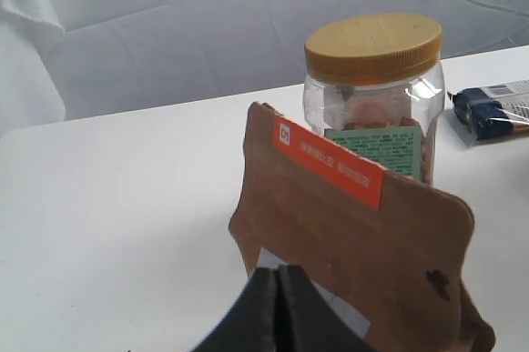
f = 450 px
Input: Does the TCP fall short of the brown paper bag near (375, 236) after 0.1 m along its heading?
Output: no
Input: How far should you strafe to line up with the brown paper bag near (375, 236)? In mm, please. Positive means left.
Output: -41
